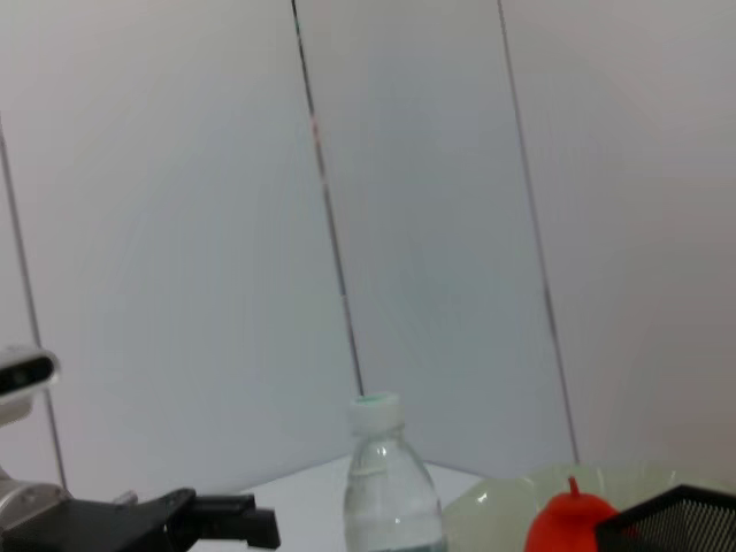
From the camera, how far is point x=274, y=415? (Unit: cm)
94.5cm
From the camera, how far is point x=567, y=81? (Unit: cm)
63.1cm
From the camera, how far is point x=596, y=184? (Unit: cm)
62.1cm
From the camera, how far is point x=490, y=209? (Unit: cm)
73.9cm
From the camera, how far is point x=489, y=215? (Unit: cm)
74.0cm
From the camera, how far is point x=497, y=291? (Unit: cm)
74.7cm
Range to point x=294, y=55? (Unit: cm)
99.6cm
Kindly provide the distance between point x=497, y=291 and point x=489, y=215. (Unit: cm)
8.2cm
